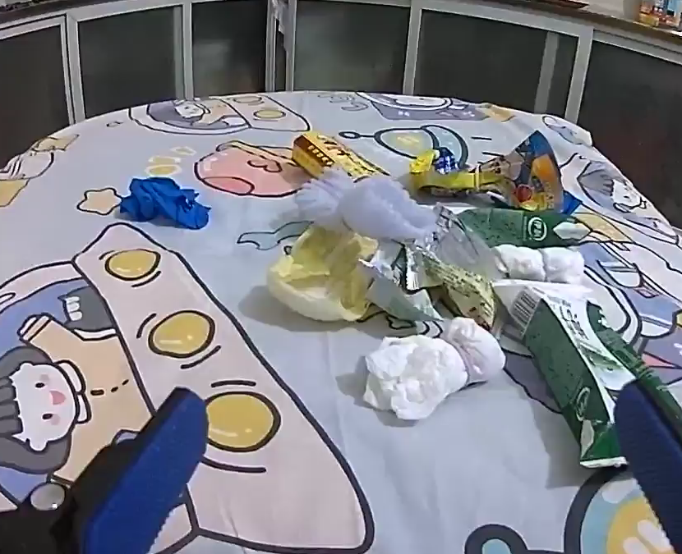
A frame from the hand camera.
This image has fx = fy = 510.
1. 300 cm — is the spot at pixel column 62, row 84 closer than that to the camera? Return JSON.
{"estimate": true}
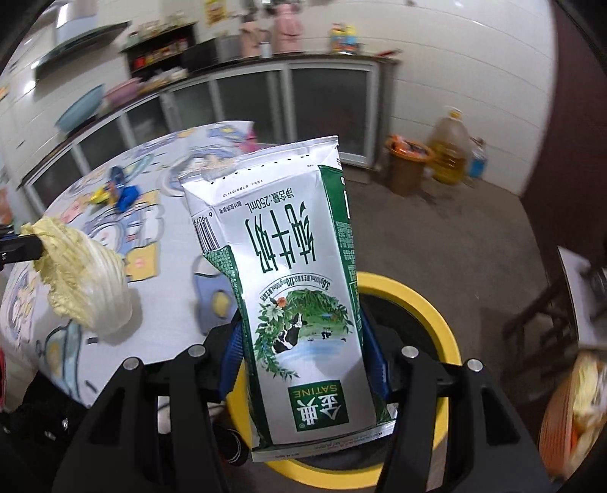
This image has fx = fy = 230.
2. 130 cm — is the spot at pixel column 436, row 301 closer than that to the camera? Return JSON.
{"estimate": true}
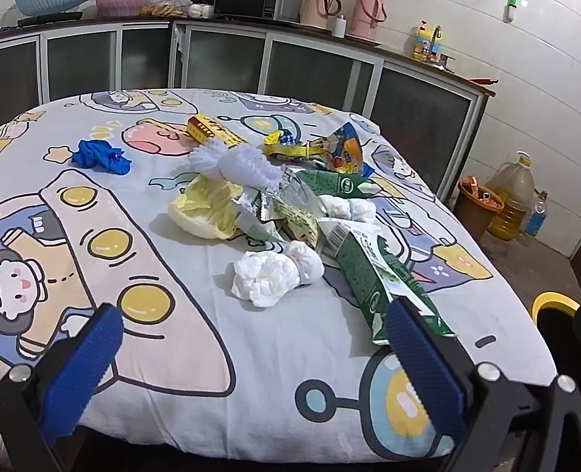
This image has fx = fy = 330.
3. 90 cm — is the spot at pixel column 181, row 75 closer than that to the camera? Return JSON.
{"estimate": false}
